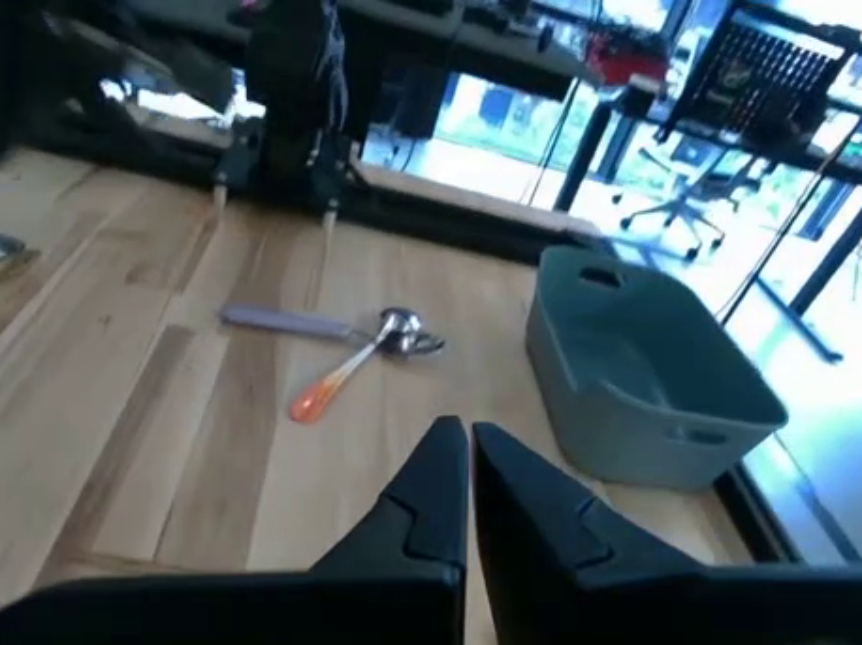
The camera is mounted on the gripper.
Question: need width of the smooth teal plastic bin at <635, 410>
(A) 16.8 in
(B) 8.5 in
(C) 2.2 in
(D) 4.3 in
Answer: B

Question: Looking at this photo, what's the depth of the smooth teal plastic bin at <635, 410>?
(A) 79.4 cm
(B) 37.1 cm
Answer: B

